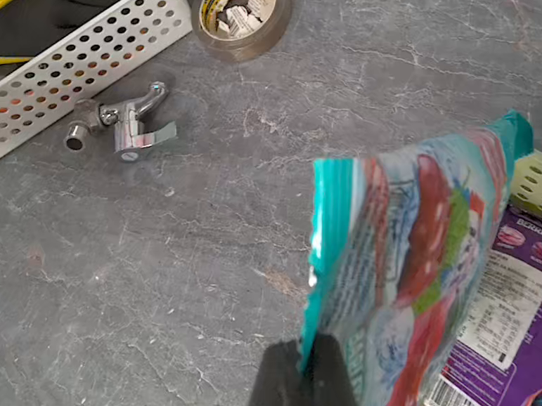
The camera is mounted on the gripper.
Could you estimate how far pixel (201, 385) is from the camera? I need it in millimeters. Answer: 387 mm
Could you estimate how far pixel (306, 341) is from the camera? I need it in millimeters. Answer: 93 mm
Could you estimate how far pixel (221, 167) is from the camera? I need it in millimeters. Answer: 429 mm
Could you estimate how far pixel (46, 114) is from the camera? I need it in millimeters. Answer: 487 mm
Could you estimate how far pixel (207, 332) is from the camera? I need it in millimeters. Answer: 396 mm
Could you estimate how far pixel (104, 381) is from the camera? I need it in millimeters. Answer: 413 mm
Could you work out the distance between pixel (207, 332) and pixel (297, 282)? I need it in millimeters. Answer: 80 mm
